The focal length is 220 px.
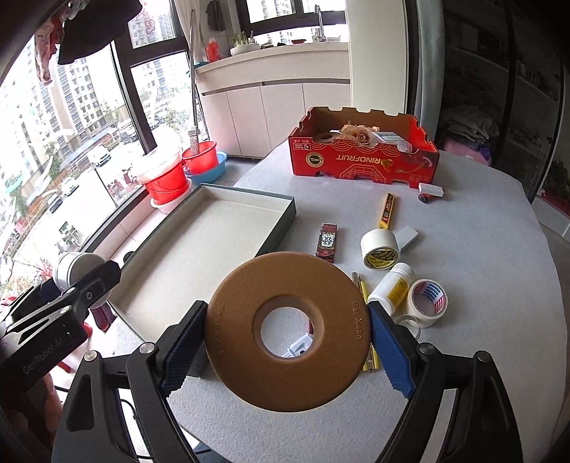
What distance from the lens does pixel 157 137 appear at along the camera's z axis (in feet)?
4.18

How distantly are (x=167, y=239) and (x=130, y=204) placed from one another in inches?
49.68

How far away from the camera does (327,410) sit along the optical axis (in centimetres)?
16.7

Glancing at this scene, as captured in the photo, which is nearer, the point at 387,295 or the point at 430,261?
the point at 387,295

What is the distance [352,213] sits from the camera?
0.35m

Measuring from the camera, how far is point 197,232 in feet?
1.16

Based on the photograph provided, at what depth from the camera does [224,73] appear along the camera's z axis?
3.529 feet

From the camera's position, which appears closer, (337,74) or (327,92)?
(337,74)

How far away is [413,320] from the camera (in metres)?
0.20

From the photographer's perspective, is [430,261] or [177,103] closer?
[430,261]

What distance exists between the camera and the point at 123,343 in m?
0.22

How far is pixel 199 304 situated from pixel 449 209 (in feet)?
1.38

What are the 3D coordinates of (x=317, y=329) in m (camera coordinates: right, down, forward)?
(0.014, 0.042, 0.101)

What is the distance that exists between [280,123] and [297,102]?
0.20 meters

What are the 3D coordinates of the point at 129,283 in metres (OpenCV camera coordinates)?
(-0.255, 0.064, 0.284)

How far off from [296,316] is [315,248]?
10.5 cm

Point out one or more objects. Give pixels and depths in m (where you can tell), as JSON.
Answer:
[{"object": "tan ring-shaped disc", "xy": [246, 351]}, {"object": "red cardboard box", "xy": [363, 162], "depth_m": 0.371}, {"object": "jar", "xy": [73, 265]}, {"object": "small white bottle", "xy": [392, 290], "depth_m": 0.210}, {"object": "tray", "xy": [281, 228], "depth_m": 0.314}, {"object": "grey table", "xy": [481, 256]}]

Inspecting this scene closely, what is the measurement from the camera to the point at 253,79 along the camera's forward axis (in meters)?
1.06
